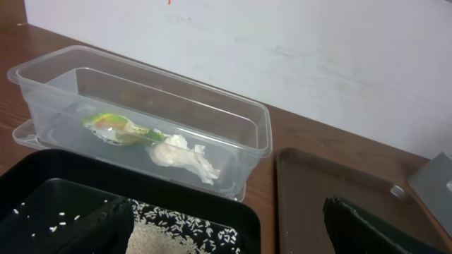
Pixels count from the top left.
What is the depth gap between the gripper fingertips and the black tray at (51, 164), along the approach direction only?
Close to 14.5 cm.

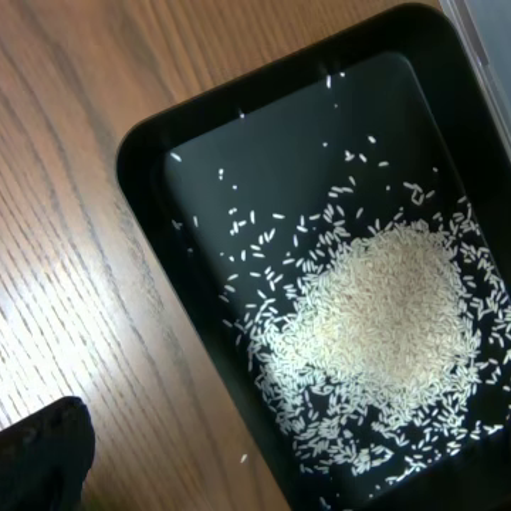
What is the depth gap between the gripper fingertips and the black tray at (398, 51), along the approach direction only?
Close to 21.8 cm.

